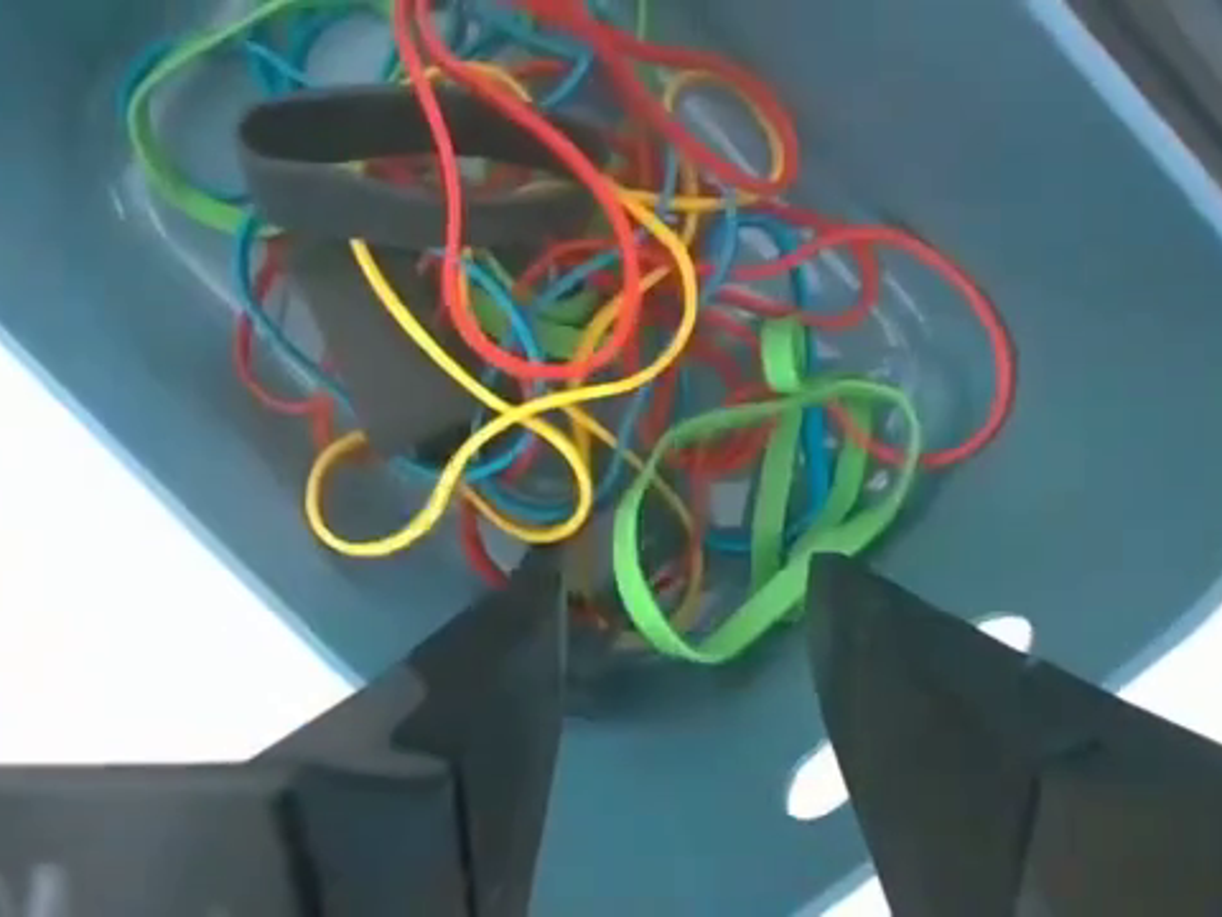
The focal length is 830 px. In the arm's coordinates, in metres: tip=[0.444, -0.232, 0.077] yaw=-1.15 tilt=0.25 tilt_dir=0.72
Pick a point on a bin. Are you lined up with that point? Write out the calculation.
Bin: pixel (986, 138)
Where the gripper would land: (666, 507)
Error right in the image ~ 0.046 m
Error up in the image ~ 0.064 m
Image right, in the arm's axes = (cos(yaw), sin(yaw)) = (cos(-1.15), sin(-1.15)) = (0.408, -0.913)
Image up, in the arm's axes = (-sin(yaw), cos(yaw)) = (0.913, 0.408)
Move = error right * image right + error up * image up = 0.046 * (0.408, -0.913) + 0.064 * (0.913, 0.408) = (0.077, -0.016) m
Goal = tip + move = (0.444, -0.232) + (0.077, -0.016) = (0.521, -0.248) m
Length of the move = sqrt(0.077**2 + (-0.016)**2) = 0.079 m
Lined up (within 0.02 m)? 0.079 >= 0.02, so no
